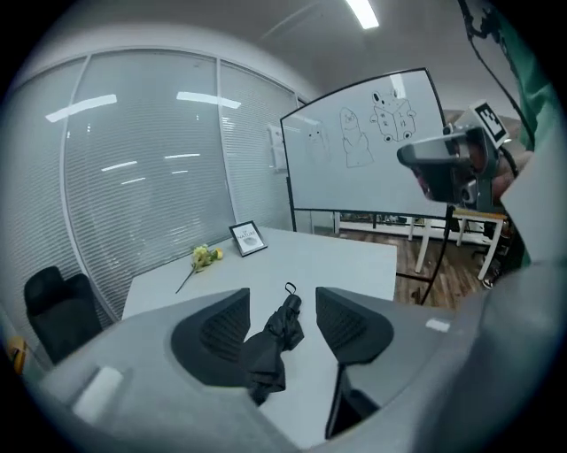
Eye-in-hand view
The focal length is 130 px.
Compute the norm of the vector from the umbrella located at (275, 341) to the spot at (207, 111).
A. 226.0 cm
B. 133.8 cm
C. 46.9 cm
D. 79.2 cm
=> B
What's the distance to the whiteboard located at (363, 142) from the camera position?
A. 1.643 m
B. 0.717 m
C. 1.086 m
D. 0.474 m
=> B
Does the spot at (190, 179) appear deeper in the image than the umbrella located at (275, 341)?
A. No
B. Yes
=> B
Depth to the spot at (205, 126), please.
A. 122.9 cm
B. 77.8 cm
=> B
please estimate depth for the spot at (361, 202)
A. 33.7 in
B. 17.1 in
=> A
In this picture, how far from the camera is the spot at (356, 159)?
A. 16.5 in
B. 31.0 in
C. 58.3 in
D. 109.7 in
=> B
